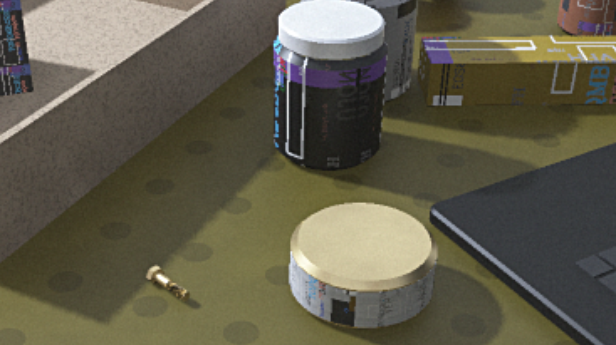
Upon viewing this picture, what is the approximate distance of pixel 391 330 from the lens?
56.1cm

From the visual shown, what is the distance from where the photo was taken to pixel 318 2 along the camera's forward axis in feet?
2.311

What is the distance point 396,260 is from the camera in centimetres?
55.9

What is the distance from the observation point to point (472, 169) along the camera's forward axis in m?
0.711

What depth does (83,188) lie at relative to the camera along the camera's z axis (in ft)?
2.193

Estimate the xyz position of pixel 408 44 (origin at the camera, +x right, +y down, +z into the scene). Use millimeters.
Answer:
(77, -98, 777)

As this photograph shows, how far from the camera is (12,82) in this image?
0.780 metres

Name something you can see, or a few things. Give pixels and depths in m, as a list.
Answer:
- box [546,71]: 0.782 m

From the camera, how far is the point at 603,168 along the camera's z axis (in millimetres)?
694

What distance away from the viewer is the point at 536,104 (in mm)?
797

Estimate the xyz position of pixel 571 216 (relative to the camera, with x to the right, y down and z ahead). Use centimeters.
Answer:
(16.9, 2.9, 64.2)
